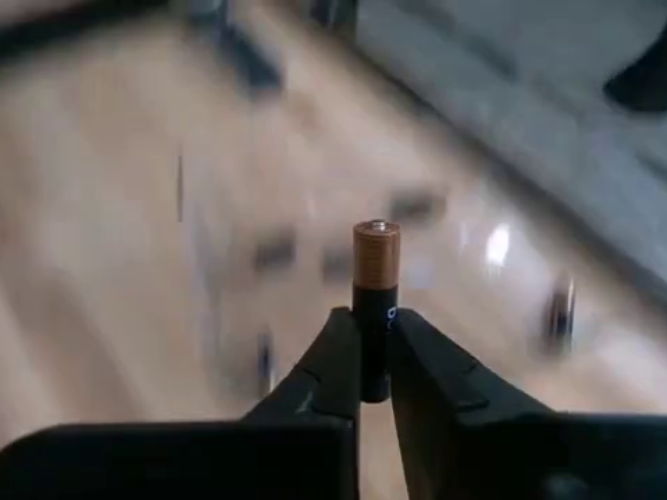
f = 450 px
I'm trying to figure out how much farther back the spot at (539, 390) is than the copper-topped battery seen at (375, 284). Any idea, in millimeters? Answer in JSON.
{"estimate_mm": 194}
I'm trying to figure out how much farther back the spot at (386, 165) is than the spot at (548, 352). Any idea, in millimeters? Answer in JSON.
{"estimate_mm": 71}
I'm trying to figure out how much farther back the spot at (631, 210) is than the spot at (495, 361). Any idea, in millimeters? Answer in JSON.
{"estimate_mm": 60}
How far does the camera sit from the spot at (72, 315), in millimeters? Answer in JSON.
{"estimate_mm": 292}
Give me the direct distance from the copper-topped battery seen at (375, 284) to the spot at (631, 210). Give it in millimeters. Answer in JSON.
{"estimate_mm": 349}
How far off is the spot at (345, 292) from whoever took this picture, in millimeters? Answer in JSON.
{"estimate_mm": 315}
